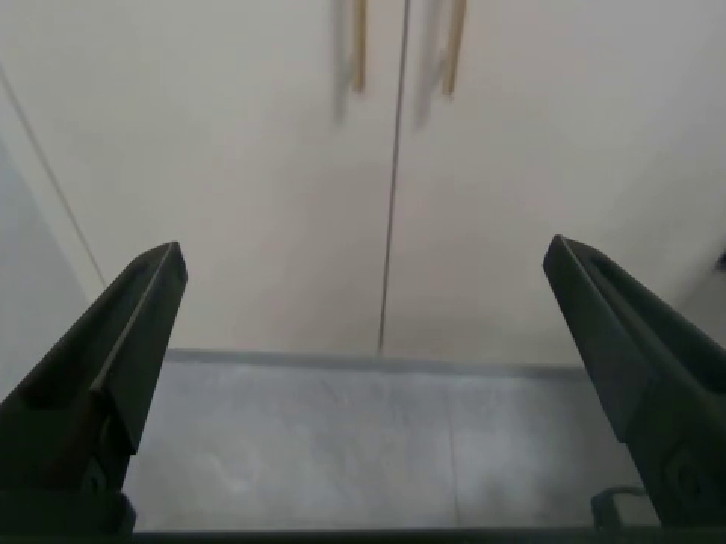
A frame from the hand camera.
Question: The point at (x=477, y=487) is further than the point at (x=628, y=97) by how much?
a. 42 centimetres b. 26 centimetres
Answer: b. 26 centimetres

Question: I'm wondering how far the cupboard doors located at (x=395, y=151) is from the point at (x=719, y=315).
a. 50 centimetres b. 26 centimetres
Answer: a. 50 centimetres

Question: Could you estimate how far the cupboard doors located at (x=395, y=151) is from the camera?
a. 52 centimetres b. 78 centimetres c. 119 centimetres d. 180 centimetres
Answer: a. 52 centimetres

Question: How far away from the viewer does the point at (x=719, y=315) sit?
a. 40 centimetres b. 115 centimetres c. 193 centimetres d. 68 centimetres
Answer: d. 68 centimetres

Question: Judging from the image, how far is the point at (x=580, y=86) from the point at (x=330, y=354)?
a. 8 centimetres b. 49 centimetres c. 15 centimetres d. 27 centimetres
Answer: b. 49 centimetres

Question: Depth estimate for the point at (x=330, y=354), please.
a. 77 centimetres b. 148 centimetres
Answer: a. 77 centimetres

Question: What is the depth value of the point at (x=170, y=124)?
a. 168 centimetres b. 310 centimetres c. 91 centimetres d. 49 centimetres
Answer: d. 49 centimetres

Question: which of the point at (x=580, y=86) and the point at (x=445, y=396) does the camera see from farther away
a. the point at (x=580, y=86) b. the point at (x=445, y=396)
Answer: b. the point at (x=445, y=396)

